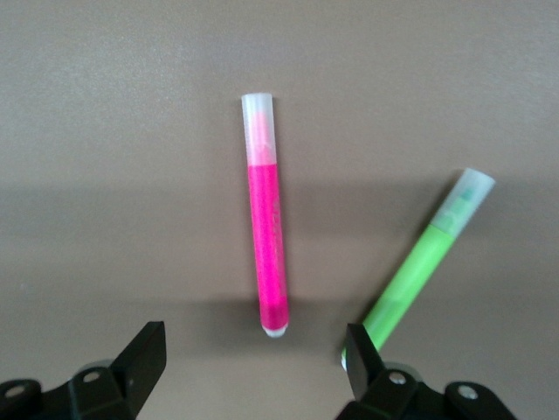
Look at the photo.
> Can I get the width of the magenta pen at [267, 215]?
I'd say 1.6 centimeters.
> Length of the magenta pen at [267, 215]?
I'd put the magenta pen at [267, 215] at 13.1 centimeters.
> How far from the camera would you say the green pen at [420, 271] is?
About 18.1 centimeters.
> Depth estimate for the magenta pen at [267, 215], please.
It's roughly 17.6 centimeters from the lens.
